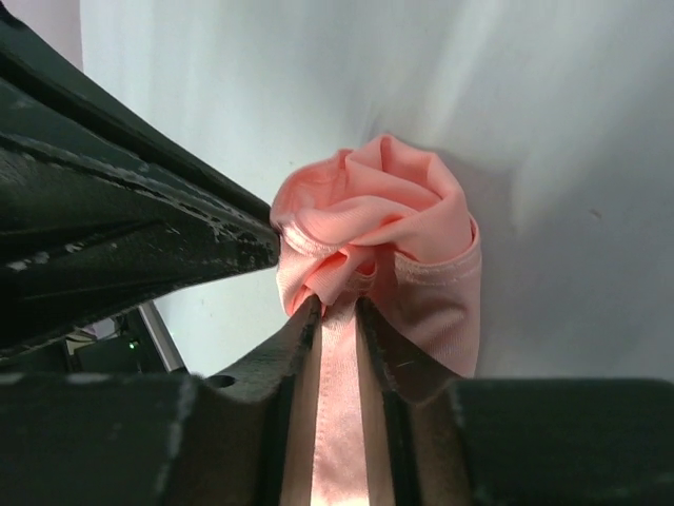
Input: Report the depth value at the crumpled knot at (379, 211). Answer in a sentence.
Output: The camera sees the crumpled knot at (379, 211) at a depth of 0.117 meters.
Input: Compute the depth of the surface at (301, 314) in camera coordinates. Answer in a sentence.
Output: The estimated depth of the surface at (301, 314) from the camera is 0.121 meters.
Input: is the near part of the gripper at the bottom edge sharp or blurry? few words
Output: Blurry, out of focus
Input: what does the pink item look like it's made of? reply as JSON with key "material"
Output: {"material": "fabric"}
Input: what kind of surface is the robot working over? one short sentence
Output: It's working over a plain, pale white or grey surface.
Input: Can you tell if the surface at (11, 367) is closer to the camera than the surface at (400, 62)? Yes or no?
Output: no
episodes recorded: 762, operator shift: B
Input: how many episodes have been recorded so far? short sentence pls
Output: 762 episodes have been recorded so far.
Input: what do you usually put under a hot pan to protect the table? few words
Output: A trivet or heatproof mat
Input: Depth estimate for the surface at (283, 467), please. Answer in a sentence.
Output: Measured from the camera, the surface at (283, 467) is 0.064 meters away.
